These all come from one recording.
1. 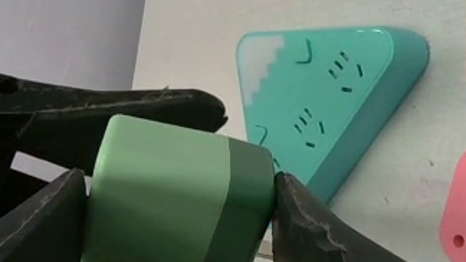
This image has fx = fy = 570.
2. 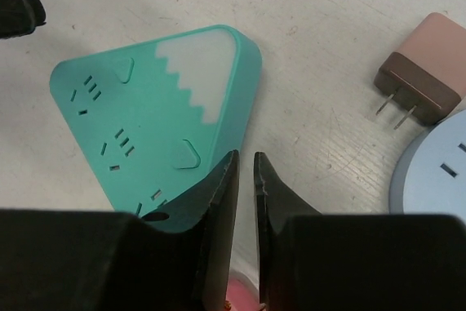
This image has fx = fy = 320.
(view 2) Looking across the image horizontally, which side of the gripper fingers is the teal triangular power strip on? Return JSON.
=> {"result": "left"}
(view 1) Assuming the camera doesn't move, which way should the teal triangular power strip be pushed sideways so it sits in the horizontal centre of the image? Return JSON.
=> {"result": "left"}
